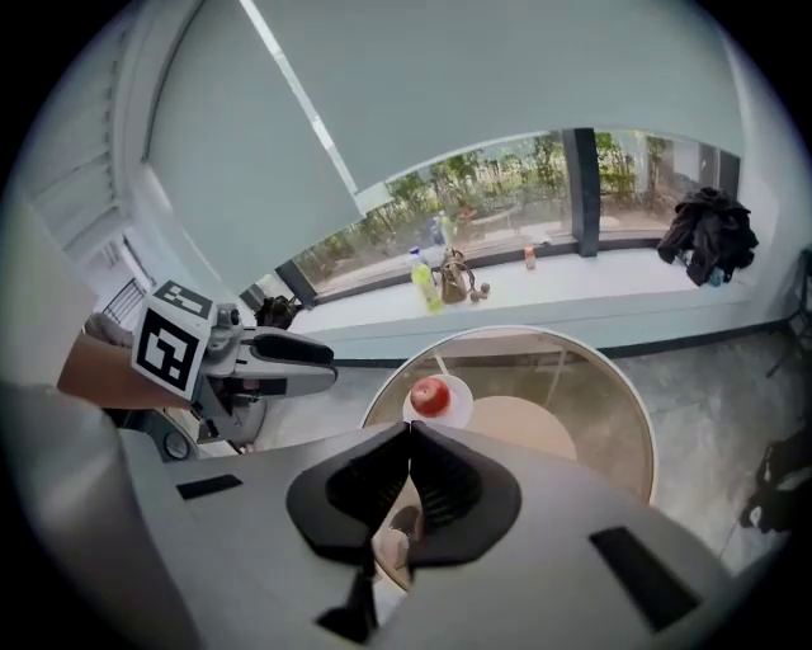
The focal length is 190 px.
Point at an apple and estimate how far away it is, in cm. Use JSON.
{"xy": [429, 396], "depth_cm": 36.4}
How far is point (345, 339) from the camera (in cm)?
111.3
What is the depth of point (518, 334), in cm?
47.4
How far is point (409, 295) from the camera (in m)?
0.972
